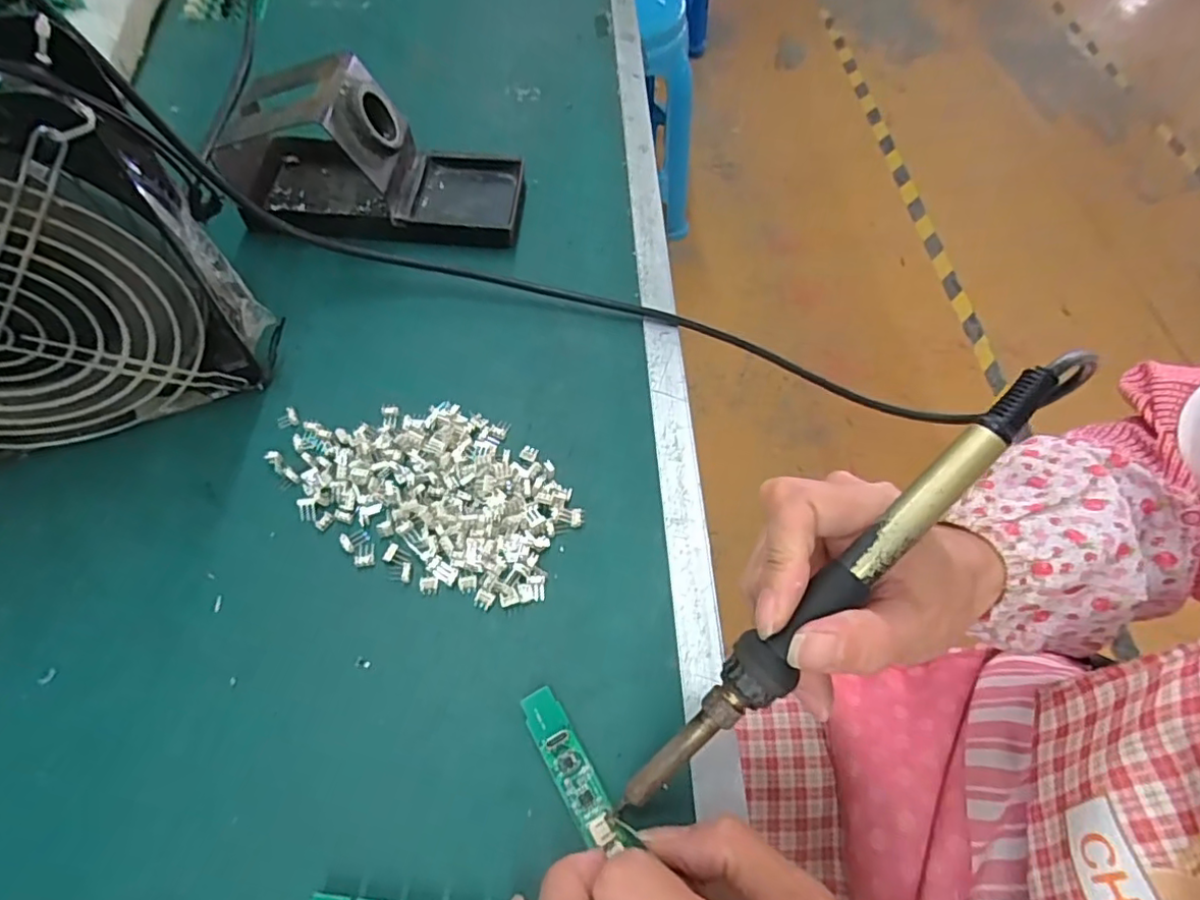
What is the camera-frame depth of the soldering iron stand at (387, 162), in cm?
35.1
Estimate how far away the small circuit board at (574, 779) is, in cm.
22.1
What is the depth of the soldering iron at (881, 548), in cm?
19.8
